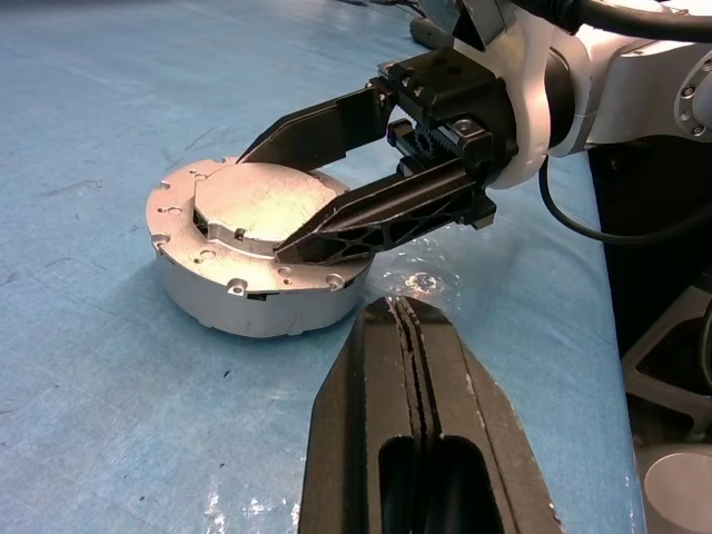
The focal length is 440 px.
Input: What's the z-distance of pixel (56, 105) from the camera? (Unit: cm) Digits only.
Output: 30
Input: What's the z-distance of the motor housing located at (239, 285) from the camera? (Unit: cm) Digits only.
Output: 15
Input: What's the z-distance of pixel (51, 187) from the camera? (Unit: cm) Digits only.
Output: 23
Input: What's the z-distance of pixel (201, 50) from the camera? (Unit: cm) Digits only.
Output: 45
Input: What's the z-distance of pixel (622, 447) from the camera? (Unit: cm) Digits only.
Output: 18
Input: What's the z-distance of pixel (315, 447) from the camera? (Unit: cm) Digits only.
Output: 6
Input: What's the distance to pixel (649, 117) from the camera position? (Unit: cm) Digits only.
Output: 19
